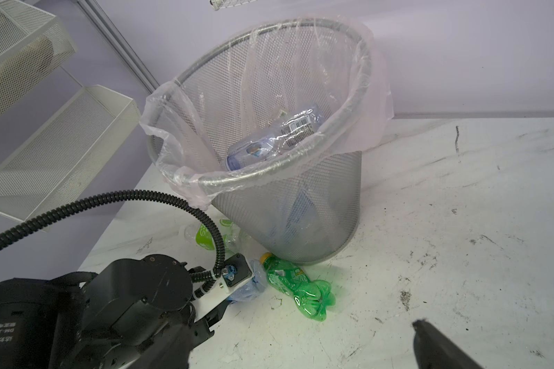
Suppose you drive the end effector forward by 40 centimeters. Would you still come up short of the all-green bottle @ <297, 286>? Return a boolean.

False

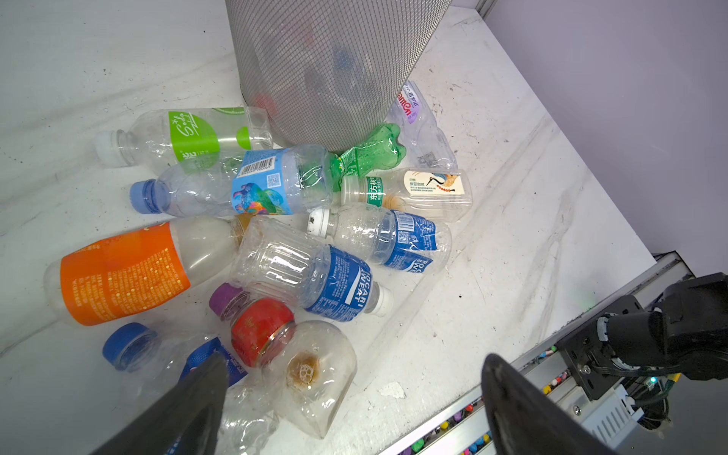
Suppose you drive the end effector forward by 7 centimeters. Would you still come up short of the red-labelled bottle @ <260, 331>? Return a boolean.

True

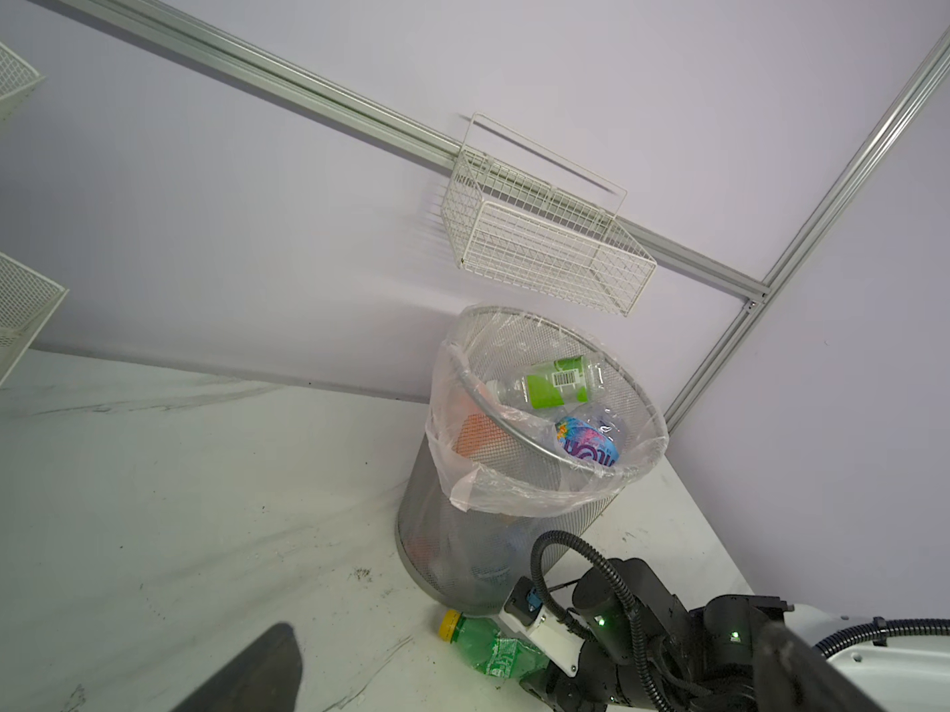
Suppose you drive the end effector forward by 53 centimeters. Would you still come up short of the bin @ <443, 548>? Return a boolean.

False

